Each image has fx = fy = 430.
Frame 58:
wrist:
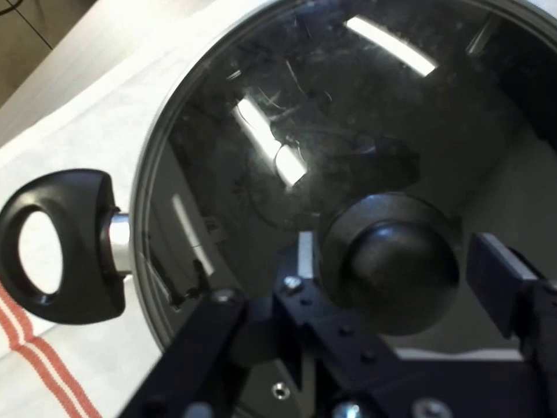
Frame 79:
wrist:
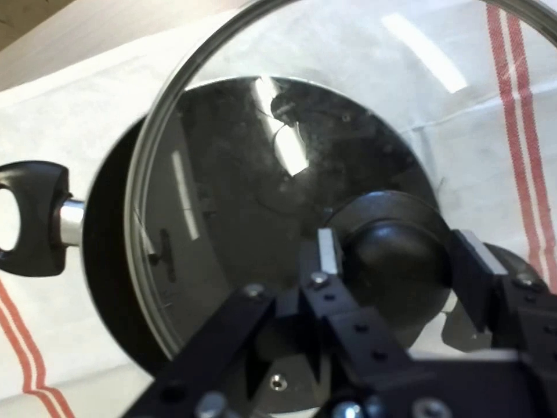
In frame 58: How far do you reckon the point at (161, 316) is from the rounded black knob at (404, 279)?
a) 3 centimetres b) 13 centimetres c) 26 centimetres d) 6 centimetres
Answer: b)
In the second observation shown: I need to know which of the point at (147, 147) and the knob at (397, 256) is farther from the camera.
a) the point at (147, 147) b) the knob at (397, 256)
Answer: a)
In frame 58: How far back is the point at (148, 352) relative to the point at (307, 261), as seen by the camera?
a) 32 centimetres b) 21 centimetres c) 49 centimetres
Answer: b)
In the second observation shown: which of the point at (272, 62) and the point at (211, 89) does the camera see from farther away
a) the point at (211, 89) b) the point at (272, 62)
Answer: b)
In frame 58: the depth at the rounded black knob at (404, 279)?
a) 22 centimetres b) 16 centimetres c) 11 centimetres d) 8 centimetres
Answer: b)
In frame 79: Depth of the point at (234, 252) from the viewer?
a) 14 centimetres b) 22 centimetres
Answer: b)
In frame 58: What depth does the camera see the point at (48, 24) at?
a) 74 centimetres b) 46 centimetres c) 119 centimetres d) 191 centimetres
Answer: c)
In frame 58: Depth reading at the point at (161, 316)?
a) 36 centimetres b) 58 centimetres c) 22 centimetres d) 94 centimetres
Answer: c)
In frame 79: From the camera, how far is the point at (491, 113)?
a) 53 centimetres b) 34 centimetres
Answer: b)
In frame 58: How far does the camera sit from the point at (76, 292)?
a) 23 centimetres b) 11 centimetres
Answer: a)
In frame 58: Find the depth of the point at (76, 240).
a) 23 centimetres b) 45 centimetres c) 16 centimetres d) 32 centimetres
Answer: a)
